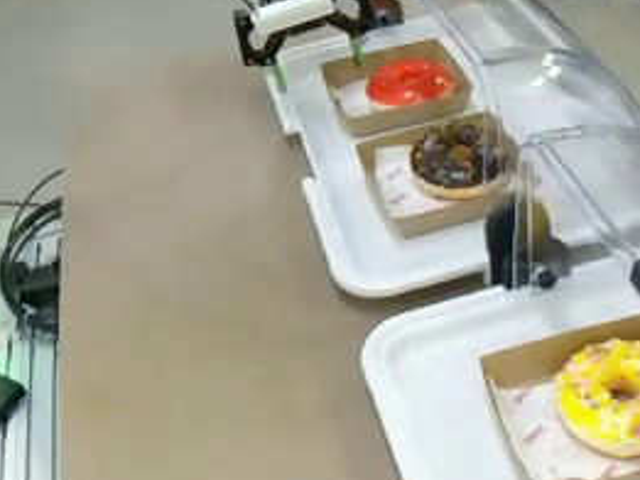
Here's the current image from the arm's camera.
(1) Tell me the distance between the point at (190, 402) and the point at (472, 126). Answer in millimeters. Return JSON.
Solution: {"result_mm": 385}
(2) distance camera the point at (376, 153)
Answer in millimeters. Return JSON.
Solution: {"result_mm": 875}
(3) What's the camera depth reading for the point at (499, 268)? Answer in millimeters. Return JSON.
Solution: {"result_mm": 704}
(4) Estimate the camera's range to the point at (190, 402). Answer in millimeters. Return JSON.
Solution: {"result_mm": 694}
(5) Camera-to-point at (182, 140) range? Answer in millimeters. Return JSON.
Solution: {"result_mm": 1001}
